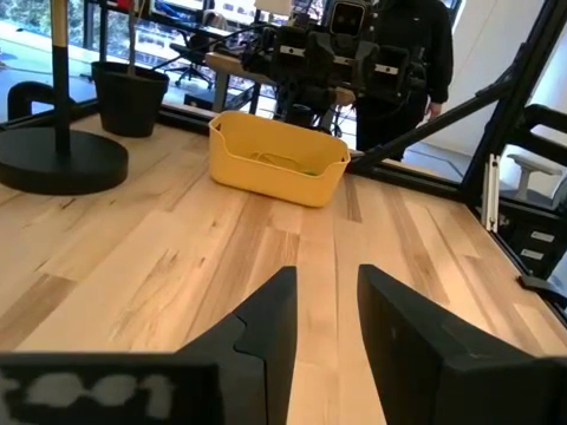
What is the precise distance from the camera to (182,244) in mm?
403

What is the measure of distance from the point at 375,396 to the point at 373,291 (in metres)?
0.235

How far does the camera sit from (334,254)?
0.458 metres

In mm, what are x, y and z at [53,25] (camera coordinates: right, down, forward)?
(-243, -199, 413)

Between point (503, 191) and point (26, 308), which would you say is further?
point (503, 191)

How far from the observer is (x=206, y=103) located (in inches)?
105.41

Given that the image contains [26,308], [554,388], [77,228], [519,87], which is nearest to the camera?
[554,388]

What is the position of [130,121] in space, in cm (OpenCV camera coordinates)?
(-24.8, -14.9, 63.0)

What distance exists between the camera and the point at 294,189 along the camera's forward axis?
1.784 feet

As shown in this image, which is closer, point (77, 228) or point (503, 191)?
point (77, 228)

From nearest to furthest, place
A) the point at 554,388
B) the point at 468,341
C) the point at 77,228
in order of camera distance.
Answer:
the point at 554,388
the point at 468,341
the point at 77,228

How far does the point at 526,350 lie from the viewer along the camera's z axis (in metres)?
0.374

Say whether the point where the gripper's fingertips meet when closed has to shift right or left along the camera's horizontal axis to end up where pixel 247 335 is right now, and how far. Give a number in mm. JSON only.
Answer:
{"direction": "left", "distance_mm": 20}

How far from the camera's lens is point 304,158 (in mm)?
653

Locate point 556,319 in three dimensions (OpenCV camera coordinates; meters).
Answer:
(0.328, 0.128, 0.442)

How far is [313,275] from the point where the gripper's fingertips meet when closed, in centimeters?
30.5

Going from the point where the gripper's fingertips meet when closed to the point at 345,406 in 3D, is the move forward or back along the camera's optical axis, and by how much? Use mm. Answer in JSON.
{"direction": "forward", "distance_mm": 161}

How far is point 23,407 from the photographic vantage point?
0.120ft

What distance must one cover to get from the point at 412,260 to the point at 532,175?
1.724 ft

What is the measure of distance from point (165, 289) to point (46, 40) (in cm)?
518.3

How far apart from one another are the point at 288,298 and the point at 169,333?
240mm

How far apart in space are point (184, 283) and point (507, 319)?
35.2cm

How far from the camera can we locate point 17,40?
421.9cm

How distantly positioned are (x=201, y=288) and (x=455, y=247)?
15.35 inches

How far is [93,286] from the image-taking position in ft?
1.050

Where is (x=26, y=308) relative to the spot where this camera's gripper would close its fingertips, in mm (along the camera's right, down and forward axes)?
(-203, 51, 176)
